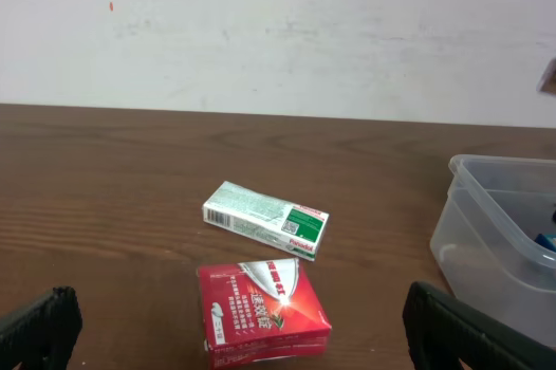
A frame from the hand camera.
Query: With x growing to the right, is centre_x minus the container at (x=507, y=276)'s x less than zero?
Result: Yes.
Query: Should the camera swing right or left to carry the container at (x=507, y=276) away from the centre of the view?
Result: Left.
